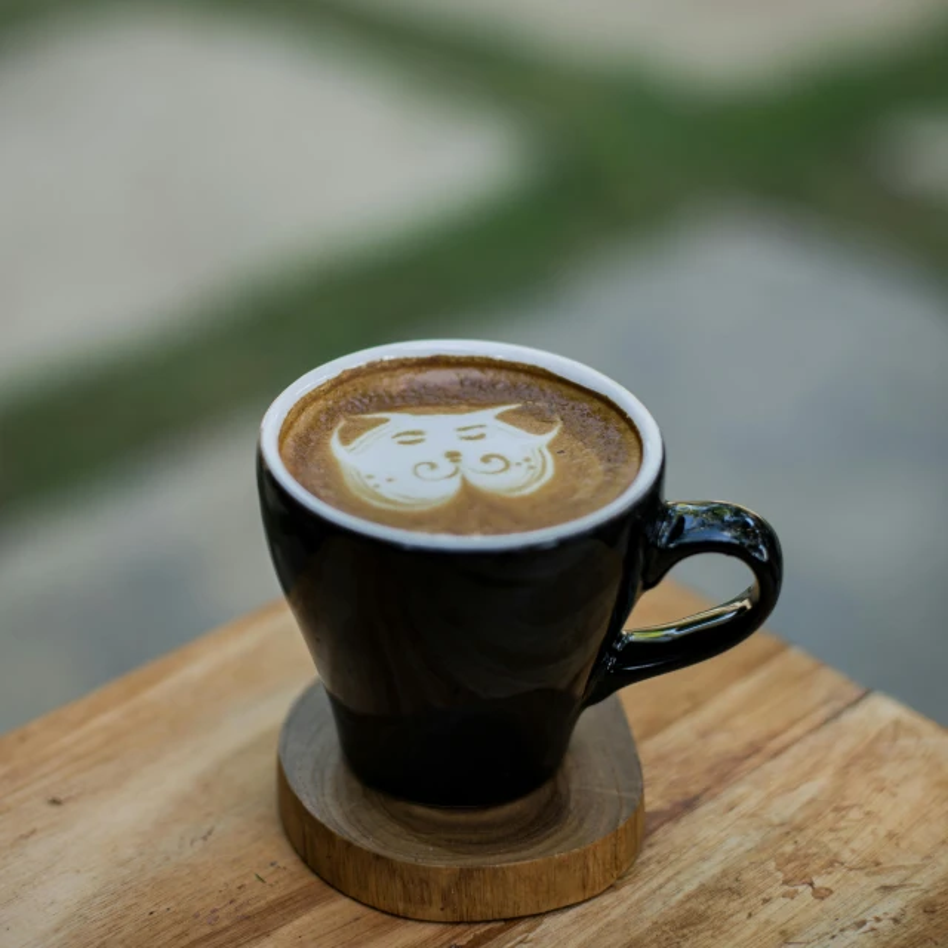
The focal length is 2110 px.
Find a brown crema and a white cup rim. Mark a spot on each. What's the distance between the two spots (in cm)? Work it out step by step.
Brown crema: at (461, 451), depth ~ 48.2 cm
White cup rim: at (476, 351), depth ~ 51.0 cm
Difference across the image ~ 2.4 cm
Depth difference = 51.0 - 48.2 = 2.8 cm
Distance = sqrt(difference across the image**2 + depth difference**2) = sqrt(2.4**2 + 2.8**2) = 3.7 cm
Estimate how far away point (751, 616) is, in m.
0.480
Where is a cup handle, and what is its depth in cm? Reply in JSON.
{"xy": [708, 622], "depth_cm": 48.3}
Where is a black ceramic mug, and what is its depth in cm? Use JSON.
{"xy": [493, 608], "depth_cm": 44.7}
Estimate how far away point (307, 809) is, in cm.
48.9
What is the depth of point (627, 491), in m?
0.457
